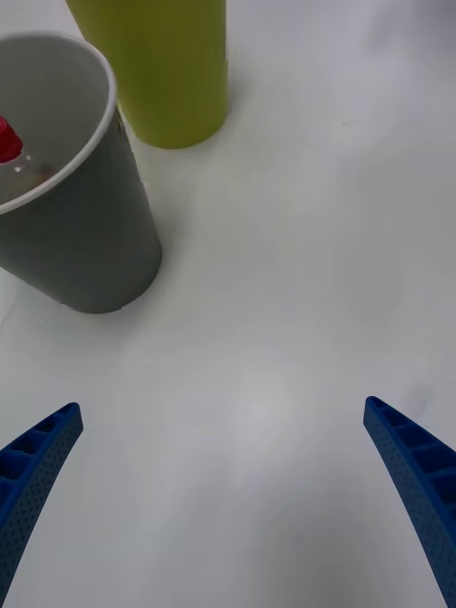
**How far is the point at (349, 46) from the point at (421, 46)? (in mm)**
about 108 mm

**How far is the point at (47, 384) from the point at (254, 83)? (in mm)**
about 538 mm

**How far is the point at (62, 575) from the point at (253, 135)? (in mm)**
about 585 mm

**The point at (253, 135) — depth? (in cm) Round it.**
about 55 cm

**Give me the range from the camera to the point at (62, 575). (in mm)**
about 364 mm

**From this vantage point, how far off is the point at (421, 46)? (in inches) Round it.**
about 23 in

